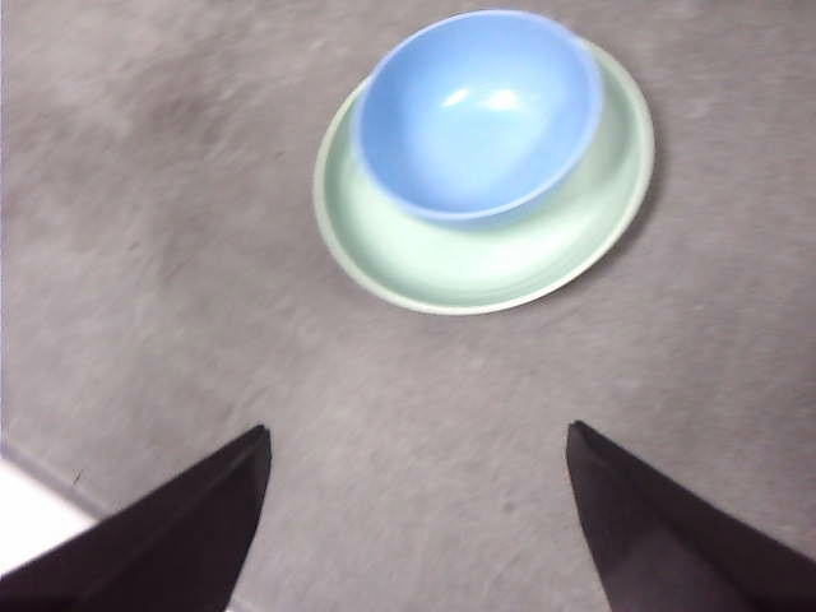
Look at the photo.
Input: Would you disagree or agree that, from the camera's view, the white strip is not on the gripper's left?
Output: disagree
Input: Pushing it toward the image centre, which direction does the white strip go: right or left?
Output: right
